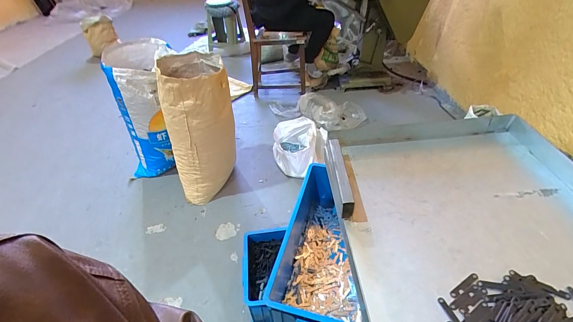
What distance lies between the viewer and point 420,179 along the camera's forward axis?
1.793ft

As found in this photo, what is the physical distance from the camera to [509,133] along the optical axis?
2.102 feet

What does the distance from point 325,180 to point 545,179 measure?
761mm

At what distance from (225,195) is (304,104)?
3.561 ft

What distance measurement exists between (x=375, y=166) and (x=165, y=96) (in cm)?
105.3

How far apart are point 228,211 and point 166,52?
0.941 m

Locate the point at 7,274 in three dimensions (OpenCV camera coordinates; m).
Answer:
(-0.149, 0.061, 0.155)

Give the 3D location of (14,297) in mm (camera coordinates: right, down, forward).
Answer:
(-142, 71, 152)

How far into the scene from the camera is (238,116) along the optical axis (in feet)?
7.741

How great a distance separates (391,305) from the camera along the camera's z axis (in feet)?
1.217

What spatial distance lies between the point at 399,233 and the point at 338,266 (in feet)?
2.181

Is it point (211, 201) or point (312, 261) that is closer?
point (312, 261)

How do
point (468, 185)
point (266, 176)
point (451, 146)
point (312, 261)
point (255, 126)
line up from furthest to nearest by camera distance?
point (255, 126)
point (266, 176)
point (312, 261)
point (451, 146)
point (468, 185)

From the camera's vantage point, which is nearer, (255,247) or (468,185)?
(468,185)

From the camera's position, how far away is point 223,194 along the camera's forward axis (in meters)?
1.697

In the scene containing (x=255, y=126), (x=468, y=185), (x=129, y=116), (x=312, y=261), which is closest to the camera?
(x=468, y=185)

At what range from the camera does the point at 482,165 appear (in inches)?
22.66

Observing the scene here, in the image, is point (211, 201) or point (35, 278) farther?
point (211, 201)

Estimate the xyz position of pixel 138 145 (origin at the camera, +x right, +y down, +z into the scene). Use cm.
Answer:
(-86.7, -8.9, 170.8)

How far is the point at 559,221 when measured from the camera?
0.460 metres

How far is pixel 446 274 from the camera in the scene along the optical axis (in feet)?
1.307

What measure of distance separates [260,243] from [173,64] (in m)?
0.998

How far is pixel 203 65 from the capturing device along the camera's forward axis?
1.536 metres
